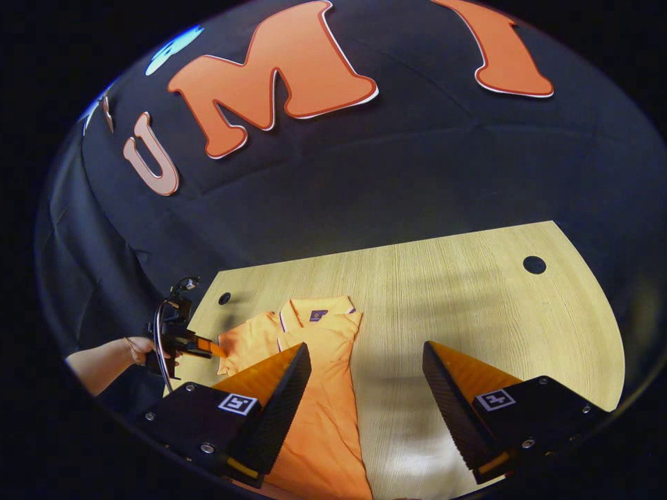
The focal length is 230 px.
Query: Estimate the true distance between point column 190, row 245 and point column 189, row 156.
1) 17.8in
2) 35.5in
Result: 1) 17.8in
Query: depth of point column 342, row 395
1) 11.4in
2) 22.8in
Result: 1) 11.4in
Query: Compared with point column 190, row 245, is point column 210, row 271 closer to the camera?
1) Yes
2) No
Result: 2) No
Query: In this picture, how far from the camera is point column 189, row 156?
1) 60.1in
2) 30.9in
3) 117.1in
4) 15.9in
Result: 4) 15.9in
Query: point column 442, row 121 vs point column 529, row 204, which is further away
1) point column 442, row 121
2) point column 529, row 204
Result: 2) point column 529, row 204
Query: Quick check: how far is point column 342, row 395 from point column 212, row 183?
1) 34.4in
2) 22.6in
Result: 2) 22.6in
Query: Say the depth of point column 212, row 183.
1) 10.2in
2) 18.5in
Result: 2) 18.5in
Query: Point column 442, row 121 to point column 529, row 204, how far?
1) 20.0in
2) 11.4in
3) 3.7in
4) 6.5in
Result: 2) 11.4in
